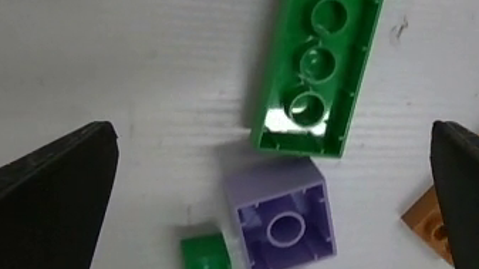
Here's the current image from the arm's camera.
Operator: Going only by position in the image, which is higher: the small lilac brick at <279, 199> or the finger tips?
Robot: the finger tips
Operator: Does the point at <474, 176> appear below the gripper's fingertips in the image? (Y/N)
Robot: Y
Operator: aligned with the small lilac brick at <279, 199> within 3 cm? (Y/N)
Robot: N
